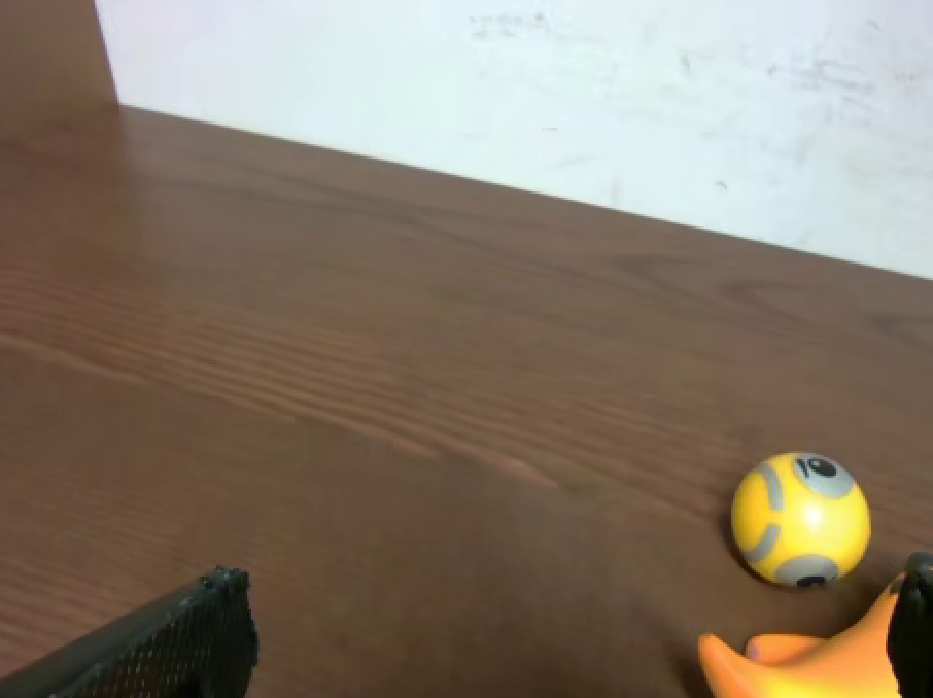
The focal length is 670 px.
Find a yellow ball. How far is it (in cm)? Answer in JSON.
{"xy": [798, 505], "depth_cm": 27.3}
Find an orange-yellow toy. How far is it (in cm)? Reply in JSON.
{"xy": [812, 688], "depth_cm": 20.2}
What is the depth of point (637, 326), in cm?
46.3
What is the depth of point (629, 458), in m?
0.356
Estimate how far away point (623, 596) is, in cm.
28.7
